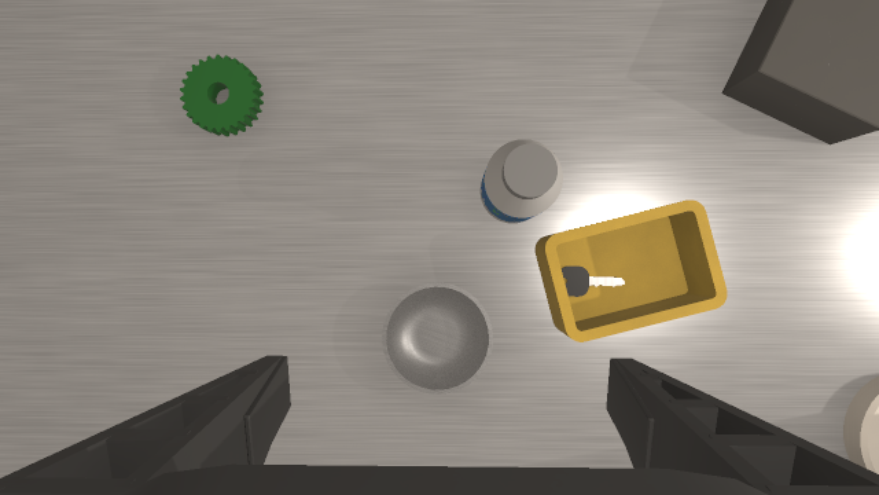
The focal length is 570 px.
> Compare the bottle near x=521, y=180 and the box near x=813, y=66: which is nearer the fingertips? Tell me briefly.
It's the bottle.
> does the gear near x=208, y=90 fall within 80 centimetres of gripper tips
yes
> how far to strafe and how far to raise or lower to aim at the spot at pixel x=4, y=139
No need to be exact. Tell me briefly.
Shift it 33 centimetres left and 4 centimetres up.
> Sideways move to line up with the key near x=584, y=281, please. No need to be exact. Tell me briefly.
About 10 centimetres right.
> Is the tray near x=647, y=264 on the left or right of the gripper as seen in the photo? Tell me briefly.
The tray near x=647, y=264? right.
> If I want the fingers aimed exactly at the spot at pixel x=139, y=7, how do I shift them without going forward? No need to be exact. Tell me briefly.
It needs 23 centimetres left and 14 centimetres up.
> How far to the left or right of where the gripper is pointing is the spot at pixel x=418, y=231? No need to be exact. Tell me briefly.
Should be 2 centimetres left.
